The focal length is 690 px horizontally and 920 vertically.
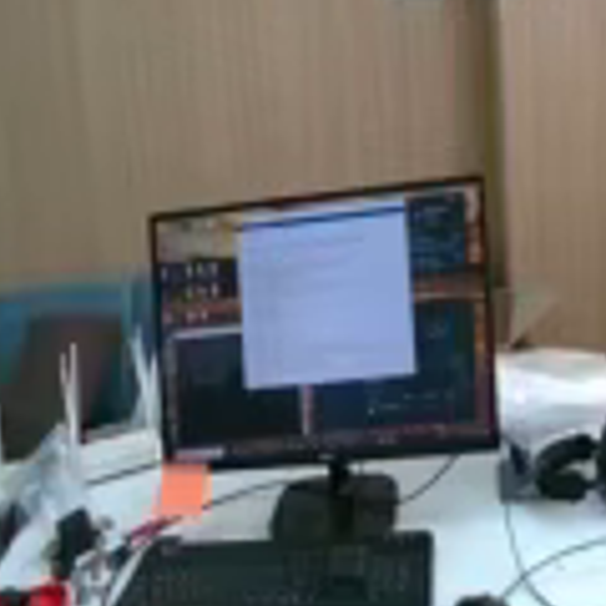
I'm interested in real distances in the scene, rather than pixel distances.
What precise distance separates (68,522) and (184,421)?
0.21m

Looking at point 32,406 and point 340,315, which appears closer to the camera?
point 340,315

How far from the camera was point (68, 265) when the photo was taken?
9.313 ft

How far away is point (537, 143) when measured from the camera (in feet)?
8.11

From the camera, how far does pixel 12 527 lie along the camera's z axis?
1.36 metres

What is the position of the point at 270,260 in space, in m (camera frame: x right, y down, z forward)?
(-0.049, -0.052, 1.100)

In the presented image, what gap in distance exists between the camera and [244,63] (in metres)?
2.71

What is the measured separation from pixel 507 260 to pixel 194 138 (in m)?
1.27

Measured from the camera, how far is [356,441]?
1086 millimetres

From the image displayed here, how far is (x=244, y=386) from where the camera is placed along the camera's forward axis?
1118 mm

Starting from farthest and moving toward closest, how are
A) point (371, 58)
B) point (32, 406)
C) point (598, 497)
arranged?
1. point (371, 58)
2. point (32, 406)
3. point (598, 497)

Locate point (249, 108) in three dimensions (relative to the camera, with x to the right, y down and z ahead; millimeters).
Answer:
(-205, -579, 2739)

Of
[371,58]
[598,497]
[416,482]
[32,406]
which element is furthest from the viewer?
[371,58]

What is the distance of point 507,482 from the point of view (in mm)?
1131

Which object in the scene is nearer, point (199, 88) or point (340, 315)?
point (340, 315)

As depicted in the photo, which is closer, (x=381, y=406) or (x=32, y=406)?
(x=381, y=406)

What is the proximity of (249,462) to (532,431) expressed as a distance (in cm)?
46.1

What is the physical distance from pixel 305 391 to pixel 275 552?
188 millimetres

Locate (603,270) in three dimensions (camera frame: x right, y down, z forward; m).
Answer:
(1.144, -0.093, 2.535)

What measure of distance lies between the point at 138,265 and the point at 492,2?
5.156ft

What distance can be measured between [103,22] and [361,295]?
202.5cm

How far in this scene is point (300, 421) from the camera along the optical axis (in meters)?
1.10

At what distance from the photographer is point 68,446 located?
4.053 feet
